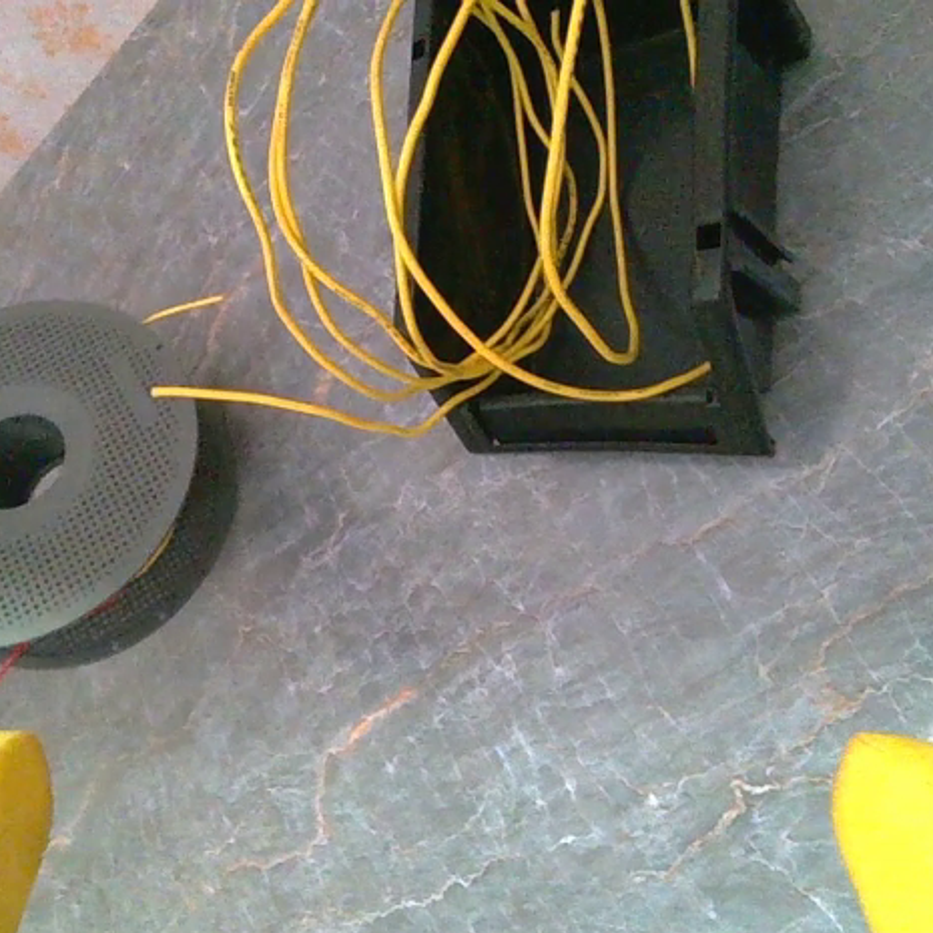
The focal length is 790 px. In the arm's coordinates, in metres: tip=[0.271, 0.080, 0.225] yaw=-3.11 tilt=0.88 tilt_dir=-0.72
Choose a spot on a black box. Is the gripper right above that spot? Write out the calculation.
Black box: pixel (733, 241)
Spot straight below the gripper: (874, 633)
Gap right in the image: about -0.014 m
Gap up in the image: about 0.113 m
Image right, in the arm's axes = (cos(yaw), sin(yaw)) = (cos(-3.11), sin(-3.11)) = (-1.000, -0.032)
Image up, in the arm's axes = (-sin(yaw), cos(yaw)) = (0.032, -1.000)
Move = gap right * image right + gap up * image up = -0.014 * (-1.000, -0.032) + 0.113 * (0.032, -1.000) = (0.018, -0.113) m
Goal = tip + move = (0.271, 0.080) + (0.018, -0.113) = (0.289, -0.033) m
Length of the move = sqrt(0.018^2 + (-0.113)^2) = 0.114 m
Lined up (within 0.02 m)? 0.114 >= 0.02, so no
